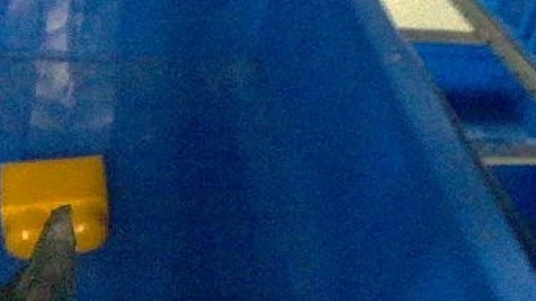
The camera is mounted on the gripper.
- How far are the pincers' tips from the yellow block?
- 31.8 centimeters.
